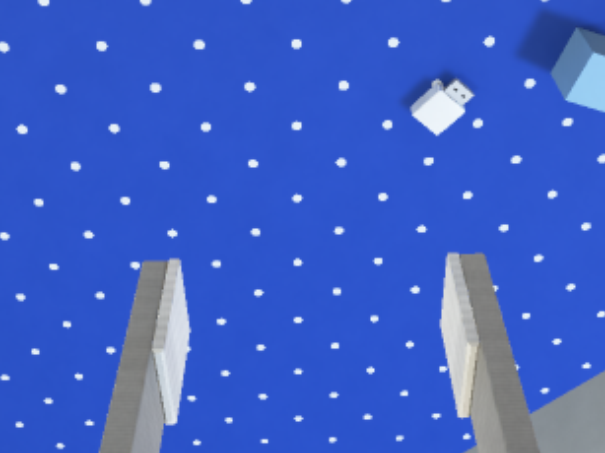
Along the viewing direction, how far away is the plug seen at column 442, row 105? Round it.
Maybe 44 cm.
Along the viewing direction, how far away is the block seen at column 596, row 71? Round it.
Maybe 41 cm.
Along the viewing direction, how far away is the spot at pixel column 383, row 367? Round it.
Maybe 59 cm.
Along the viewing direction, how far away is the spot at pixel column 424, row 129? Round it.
Maybe 46 cm.
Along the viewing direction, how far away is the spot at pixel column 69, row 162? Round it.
Maybe 47 cm.
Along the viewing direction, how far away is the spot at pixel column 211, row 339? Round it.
Maybe 56 cm.
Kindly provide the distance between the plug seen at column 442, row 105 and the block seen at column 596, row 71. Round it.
Around 8 cm.
